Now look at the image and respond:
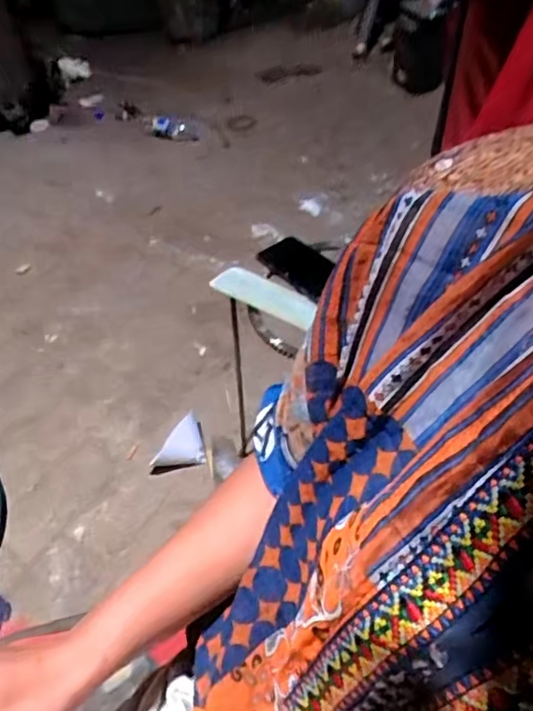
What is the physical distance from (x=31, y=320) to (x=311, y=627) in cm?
124.0

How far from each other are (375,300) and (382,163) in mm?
1600

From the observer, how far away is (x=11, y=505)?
1.036m

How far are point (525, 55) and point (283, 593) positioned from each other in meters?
0.341

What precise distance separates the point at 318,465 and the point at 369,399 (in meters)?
0.065

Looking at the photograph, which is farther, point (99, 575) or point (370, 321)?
point (99, 575)

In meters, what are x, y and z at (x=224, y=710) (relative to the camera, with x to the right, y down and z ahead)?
(-0.026, 0.222, 0.352)

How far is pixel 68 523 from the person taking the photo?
1.016m

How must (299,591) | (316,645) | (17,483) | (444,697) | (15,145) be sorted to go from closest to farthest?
(444,697), (316,645), (299,591), (17,483), (15,145)

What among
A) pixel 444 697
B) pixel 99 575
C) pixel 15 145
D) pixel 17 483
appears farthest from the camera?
pixel 15 145

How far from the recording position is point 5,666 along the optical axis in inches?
12.88

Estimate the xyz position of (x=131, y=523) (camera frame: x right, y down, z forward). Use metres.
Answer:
(-0.241, 0.300, 1.005)

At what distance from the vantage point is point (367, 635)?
0.861 ft

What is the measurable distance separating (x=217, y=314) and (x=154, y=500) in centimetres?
46.4

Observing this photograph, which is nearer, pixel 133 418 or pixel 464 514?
pixel 464 514

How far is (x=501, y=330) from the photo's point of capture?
0.238m

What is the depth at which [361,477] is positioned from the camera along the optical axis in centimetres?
29.7

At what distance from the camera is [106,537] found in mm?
994

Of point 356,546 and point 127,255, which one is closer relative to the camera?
point 356,546

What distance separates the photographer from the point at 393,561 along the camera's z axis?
0.845 feet

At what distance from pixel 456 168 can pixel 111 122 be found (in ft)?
6.447

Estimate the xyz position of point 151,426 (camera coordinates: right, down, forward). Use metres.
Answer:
(-0.235, 0.145, 1.153)

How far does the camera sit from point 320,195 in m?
1.529
